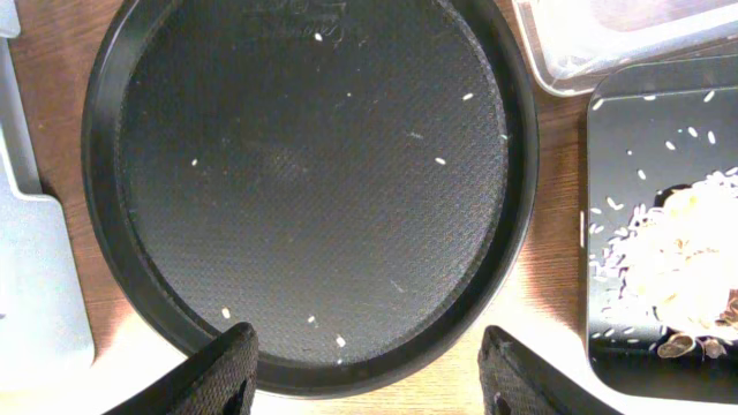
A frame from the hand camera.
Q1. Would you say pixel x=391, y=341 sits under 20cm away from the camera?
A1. No.

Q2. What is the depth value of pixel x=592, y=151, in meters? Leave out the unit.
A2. 0.244

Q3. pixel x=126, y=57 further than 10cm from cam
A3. Yes.

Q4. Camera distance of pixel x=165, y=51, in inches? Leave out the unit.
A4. 12.5

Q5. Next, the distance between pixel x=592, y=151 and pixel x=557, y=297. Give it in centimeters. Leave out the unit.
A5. 10.2

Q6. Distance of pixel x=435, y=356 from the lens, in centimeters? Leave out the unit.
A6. 26.4

